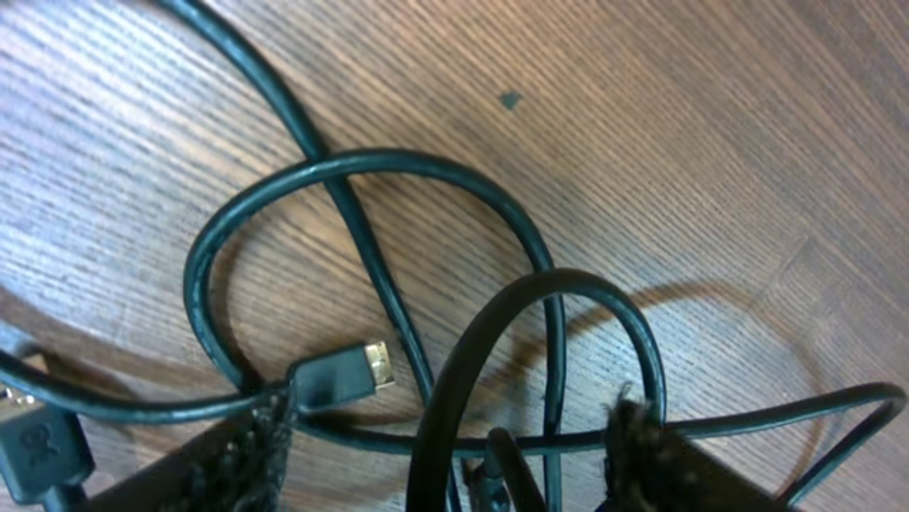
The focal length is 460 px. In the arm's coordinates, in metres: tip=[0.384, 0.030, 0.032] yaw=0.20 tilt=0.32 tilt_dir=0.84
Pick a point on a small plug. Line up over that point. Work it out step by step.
Small plug: at (344, 380)
Spot straight below the gripper: (415, 336)
Error right in the image ≈ -0.021 m
Error up in the image ≈ -0.008 m
Image right, in the arm's axes = (cos(yaw), sin(yaw)) = (cos(0.20), sin(0.20)) = (0.980, 0.199)
Image up, in the arm's axes = (-sin(yaw), cos(yaw)) = (-0.199, 0.980)
Move = error right · image right + error up · image up = -0.021 · (0.980, 0.199) + (-0.008) · (-0.199, 0.980) = (-0.019, -0.012) m
Goal = tip + move = (0.384, 0.030) + (-0.019, -0.012) = (0.365, 0.018) m
Distance to move = √((-0.019)² + (-0.012)²) = 0.022 m
Lined up to begin with (within 0.02 m)? 0.022 ≥ 0.02, so no
